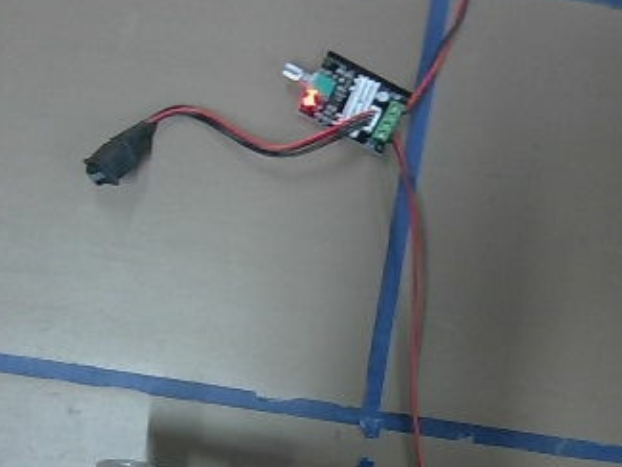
Query: Range to the spot at pixel (429, 360), in inches?
Result: 18.5
Query: Say whether the spot at pixel (318, 427) is located less than 26 inches from the camera that shot this. (yes/no)
Result: yes
Query: How far from the spot at pixel (332, 360) is the spot at pixel (245, 201), in inches?
Result: 3.8
